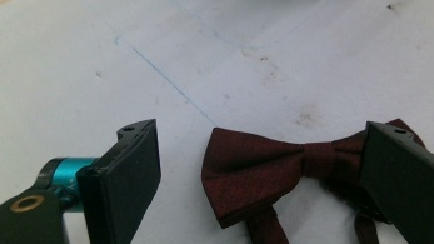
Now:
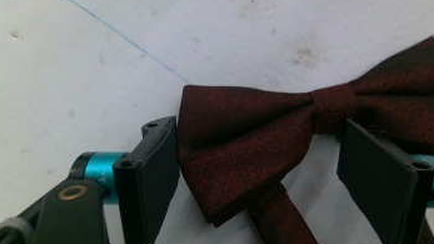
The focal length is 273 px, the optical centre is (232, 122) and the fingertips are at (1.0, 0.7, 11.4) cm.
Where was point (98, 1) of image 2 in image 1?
[160, 59]
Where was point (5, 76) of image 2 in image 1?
[87, 103]
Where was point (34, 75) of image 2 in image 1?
[107, 105]
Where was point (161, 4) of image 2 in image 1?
[205, 67]
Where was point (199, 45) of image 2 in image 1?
[228, 100]
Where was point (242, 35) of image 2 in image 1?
[260, 97]
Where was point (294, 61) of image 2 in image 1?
[297, 122]
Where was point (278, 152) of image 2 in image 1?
[274, 181]
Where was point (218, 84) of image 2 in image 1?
[238, 130]
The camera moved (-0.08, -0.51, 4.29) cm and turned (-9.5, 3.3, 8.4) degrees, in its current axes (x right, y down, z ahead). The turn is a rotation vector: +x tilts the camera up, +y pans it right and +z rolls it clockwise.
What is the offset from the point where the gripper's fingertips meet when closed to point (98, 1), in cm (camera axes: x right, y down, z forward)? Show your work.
Same point in image 1: (160, 59)
Lens distortion: small
Corrected for the turn = (160, 59) rotated by (9.5, -3.3, -8.4) degrees = (126, 21)
Parallax in x = 126 - 98 = 28 px
Pixels from centre = 126 - 232 = -106 px
Depth = (focal length × move right - pixels from centre × move ahead) / parallax = (273 × (-0.08) - (-106) × 4.29) / 28 = (-21.84 - (-454.74)) / 28 = 432.9 / 28 = 15.5 cm
Right of the camera = (x - centre x) × depth / focal length = (98 - 232) × 15.5 / 273 = -7.6 cm
Down from the camera = (y - centre y) × depth / focal length = (1 - 122) × 15.5 / 273 = -6.9 cm
Offset = (right, down, depth) - fingertips = (-7.6, -6.9, 15.5) - (1.0, 0.7, 11.4) = (-8.6, -7.6, 4.1) cm
Is that point where the fingertips would close? no
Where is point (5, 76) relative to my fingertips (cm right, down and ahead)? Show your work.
Same point in image 1: (87, 103)
Lens distortion: small
Corrected for the turn = (87, 103) rotated by (9.5, -3.3, -8.4) degrees = (58, 79)
Parallax in x = 58 - 5 = 53 px
Pixels from centre = 58 - 232 = -174 px
Depth = (focal length × move right - pixels from centre × move ahead) / parallax = (273 × (-0.08) - (-174) × 4.29) / 53 = (-21.84 - (-746.46)) / 53 = 724.62 / 53 = 13.7 cm
Right of the camera ≈ -11.6 cm
Down from the camera ≈ -2.3 cm
Offset = (right, down, depth) - fingertips = (-11.6, -2.3, 13.7) - (1.0, 0.7, 11.4) = (-12.6, -3.0, 2.3) cm
Is that point where the fingertips would close? no
